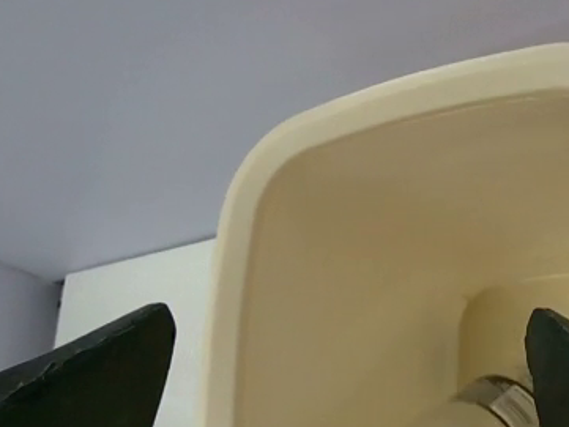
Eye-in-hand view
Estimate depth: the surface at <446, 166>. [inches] 12.1 in.
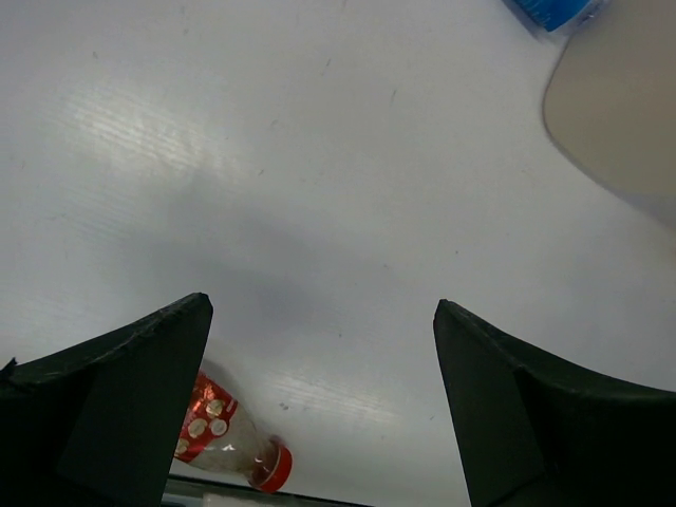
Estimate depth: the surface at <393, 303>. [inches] 15.8 in.
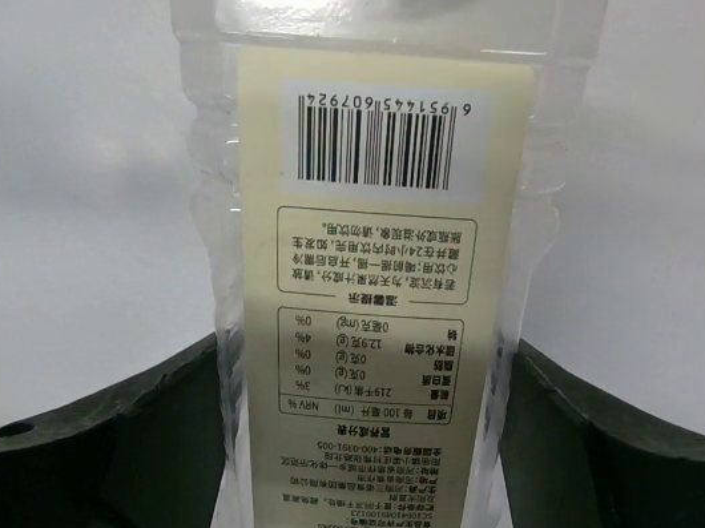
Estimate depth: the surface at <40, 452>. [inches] 2.5 in.
